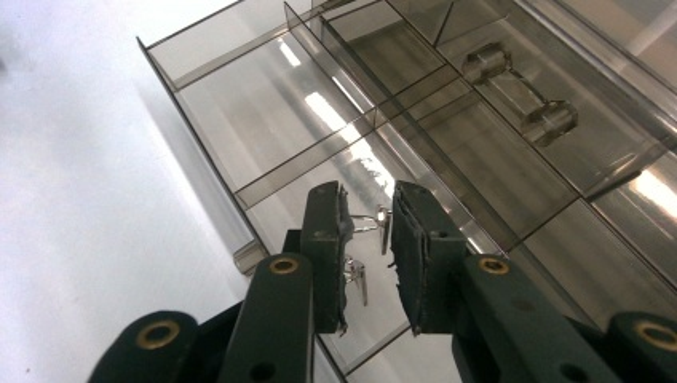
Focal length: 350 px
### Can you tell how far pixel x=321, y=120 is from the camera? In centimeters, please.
That's 19.7 cm.

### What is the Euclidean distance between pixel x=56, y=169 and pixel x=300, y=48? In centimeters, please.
Around 15.0 cm, point to point.

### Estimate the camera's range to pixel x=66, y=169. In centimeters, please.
Roughly 17.7 cm.

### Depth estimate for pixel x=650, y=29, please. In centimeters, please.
Somewhere near 25.6 cm.

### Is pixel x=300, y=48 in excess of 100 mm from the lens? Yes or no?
yes

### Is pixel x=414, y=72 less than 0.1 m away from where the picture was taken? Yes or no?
no

